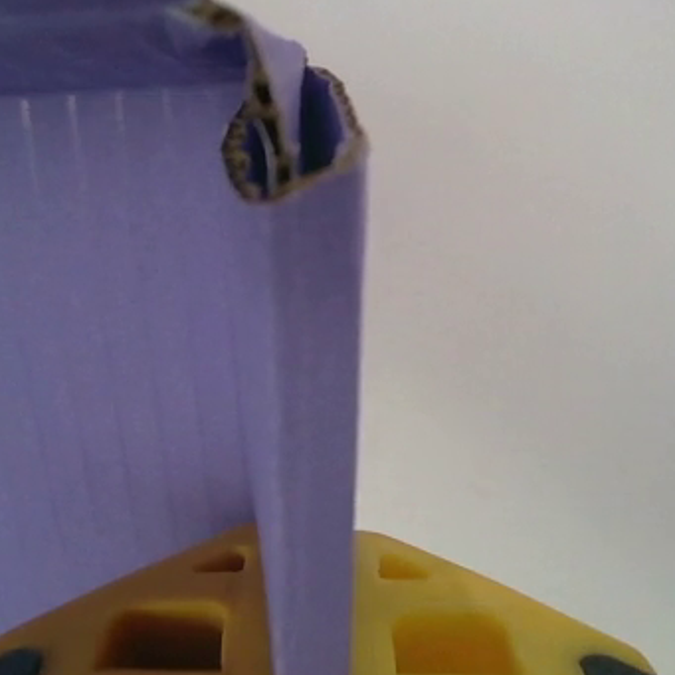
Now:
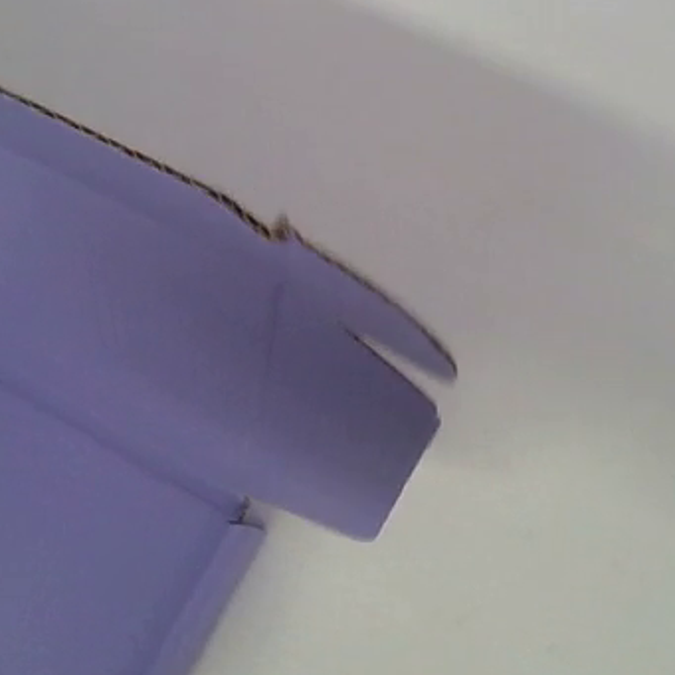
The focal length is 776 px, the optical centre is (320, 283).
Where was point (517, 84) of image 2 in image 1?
out of view
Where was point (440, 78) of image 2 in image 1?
out of view
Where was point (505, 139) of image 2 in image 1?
out of view
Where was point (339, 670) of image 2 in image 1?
out of view
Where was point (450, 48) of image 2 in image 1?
out of view
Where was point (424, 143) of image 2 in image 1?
out of view
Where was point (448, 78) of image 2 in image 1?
out of view
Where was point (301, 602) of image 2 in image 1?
out of view
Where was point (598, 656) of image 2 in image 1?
out of view
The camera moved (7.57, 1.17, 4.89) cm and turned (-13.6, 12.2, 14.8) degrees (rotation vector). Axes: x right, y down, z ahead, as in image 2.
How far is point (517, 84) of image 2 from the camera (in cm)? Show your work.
Match in image 1: out of view, so can't triangulate
Depth by eye ≈ 30.9 cm
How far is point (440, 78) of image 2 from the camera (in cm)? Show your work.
Match in image 1: out of view, so can't triangulate
Depth by eye ≈ 31.1 cm
